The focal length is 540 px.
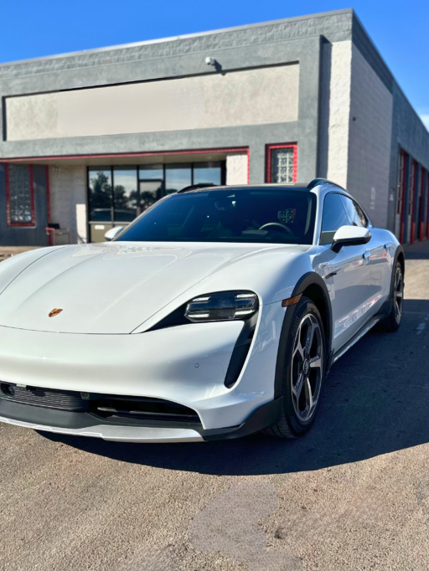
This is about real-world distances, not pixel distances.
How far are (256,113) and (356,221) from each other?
1023 cm

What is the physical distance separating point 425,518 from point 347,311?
1.91 metres

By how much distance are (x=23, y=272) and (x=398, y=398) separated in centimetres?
271

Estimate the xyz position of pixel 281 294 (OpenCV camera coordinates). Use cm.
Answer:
(34, 4, 281)

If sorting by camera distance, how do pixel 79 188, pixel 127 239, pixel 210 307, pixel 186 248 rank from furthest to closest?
pixel 79 188, pixel 127 239, pixel 186 248, pixel 210 307

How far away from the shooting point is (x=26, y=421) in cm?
259

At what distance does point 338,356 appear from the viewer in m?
3.92

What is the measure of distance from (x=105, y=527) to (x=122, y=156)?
15.1m

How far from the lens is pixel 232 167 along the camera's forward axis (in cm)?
1546

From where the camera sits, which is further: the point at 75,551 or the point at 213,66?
the point at 213,66

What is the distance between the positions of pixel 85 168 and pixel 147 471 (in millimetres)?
17945

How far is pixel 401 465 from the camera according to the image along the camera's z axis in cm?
291

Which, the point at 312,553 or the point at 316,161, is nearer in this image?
the point at 312,553

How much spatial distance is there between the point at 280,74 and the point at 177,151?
3539mm

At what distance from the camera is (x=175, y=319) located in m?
2.59

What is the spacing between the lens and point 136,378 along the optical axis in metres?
2.45

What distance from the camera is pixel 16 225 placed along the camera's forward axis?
19244 mm

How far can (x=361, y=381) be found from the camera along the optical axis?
14.2 feet

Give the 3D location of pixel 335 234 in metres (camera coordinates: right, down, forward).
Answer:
(0.84, -0.35, 3.77)

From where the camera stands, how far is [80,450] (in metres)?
3.09

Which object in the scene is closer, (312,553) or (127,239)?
(312,553)

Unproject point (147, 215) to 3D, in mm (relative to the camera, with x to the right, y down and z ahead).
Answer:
(-555, -578, 4470)

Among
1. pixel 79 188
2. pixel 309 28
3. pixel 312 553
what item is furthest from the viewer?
pixel 79 188
